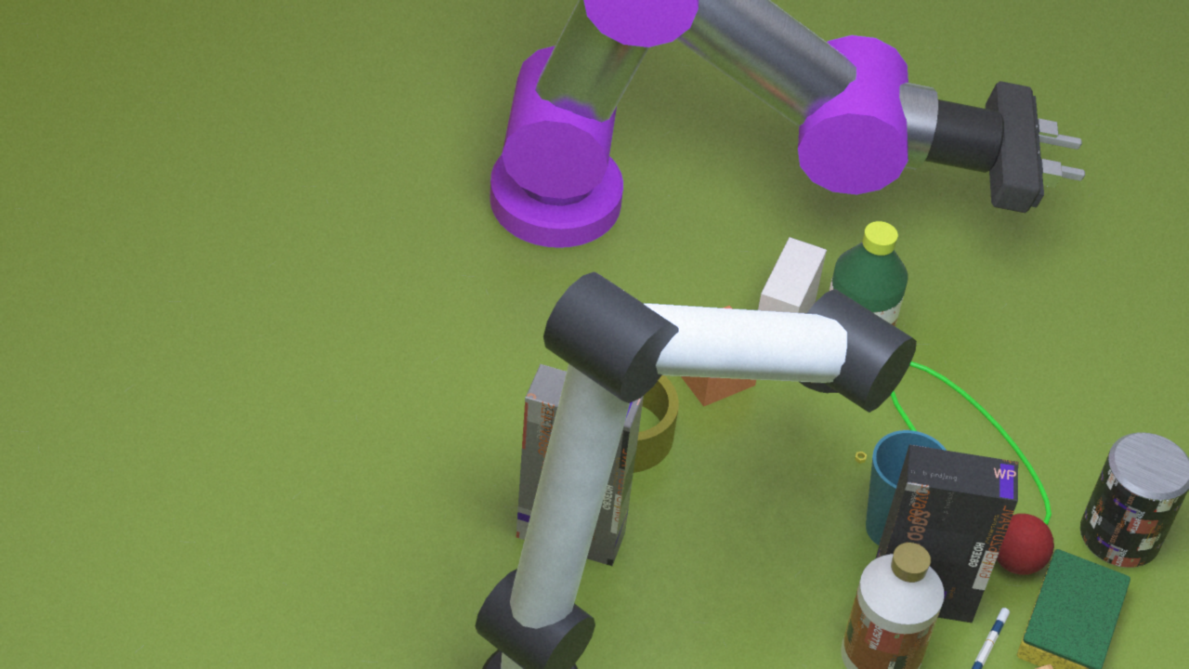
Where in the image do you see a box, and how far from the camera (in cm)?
(953, 519), 165.6 cm

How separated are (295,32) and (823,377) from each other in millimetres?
973

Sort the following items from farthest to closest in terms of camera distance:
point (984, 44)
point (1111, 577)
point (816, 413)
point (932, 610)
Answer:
1. point (984, 44)
2. point (816, 413)
3. point (1111, 577)
4. point (932, 610)

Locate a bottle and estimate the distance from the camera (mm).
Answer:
(894,611), 1634 mm

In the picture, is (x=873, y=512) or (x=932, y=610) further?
(x=873, y=512)

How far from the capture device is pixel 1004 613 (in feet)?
5.773

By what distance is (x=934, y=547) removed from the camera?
1.687 meters

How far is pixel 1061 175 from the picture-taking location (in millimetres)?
1917

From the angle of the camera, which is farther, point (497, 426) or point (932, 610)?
point (497, 426)

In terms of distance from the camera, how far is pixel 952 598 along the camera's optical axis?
173.7cm

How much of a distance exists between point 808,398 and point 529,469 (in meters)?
0.337

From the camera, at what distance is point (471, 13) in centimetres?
225.9

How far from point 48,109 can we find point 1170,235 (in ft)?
3.873

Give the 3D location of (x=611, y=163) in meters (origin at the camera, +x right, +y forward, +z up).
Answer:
(0.018, 2.062, 0.175)

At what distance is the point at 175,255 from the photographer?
198.5cm

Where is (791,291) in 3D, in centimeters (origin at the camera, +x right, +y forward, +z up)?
(18.5, 188.9, 4.1)

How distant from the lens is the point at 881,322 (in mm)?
1469

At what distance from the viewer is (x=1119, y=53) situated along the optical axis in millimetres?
2289

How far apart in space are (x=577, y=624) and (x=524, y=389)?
1.273ft
